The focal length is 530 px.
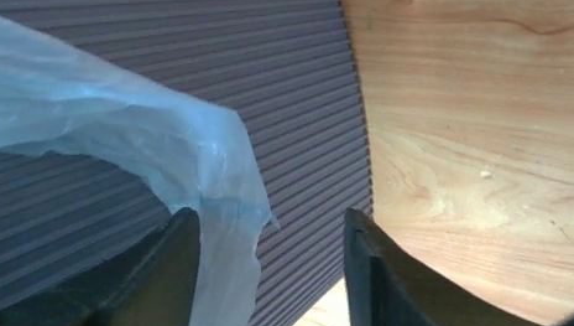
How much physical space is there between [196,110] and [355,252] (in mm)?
57

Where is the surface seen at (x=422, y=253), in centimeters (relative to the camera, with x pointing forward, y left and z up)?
(26.6, -6.8, -4.5)

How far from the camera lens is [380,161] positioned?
26.6cm

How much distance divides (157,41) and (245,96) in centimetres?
4.1

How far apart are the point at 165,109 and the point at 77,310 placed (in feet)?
0.237

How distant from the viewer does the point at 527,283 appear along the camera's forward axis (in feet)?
0.769

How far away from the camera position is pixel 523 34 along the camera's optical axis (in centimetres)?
20.5

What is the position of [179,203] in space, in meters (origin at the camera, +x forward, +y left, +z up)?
(0.163, 0.032, -0.012)

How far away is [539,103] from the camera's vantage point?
209 mm

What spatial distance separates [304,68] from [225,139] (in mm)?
90

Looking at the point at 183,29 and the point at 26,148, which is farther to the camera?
the point at 183,29

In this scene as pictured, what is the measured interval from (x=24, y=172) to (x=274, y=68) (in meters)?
0.108

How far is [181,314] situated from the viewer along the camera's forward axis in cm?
12.2

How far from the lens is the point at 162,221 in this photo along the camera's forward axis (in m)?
0.166

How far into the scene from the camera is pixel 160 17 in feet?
0.586

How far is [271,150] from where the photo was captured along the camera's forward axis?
0.695 feet

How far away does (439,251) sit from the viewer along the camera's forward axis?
26.0cm

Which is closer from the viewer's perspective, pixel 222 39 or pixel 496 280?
pixel 222 39

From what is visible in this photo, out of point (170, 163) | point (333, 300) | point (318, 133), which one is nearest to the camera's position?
point (170, 163)

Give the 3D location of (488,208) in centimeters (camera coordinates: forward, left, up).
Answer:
(23.7, -9.0, -2.0)

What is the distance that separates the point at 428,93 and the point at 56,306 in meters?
0.194

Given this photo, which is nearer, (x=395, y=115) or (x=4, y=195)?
(x=4, y=195)

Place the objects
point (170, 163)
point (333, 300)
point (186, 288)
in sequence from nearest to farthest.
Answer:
point (186, 288) < point (170, 163) < point (333, 300)
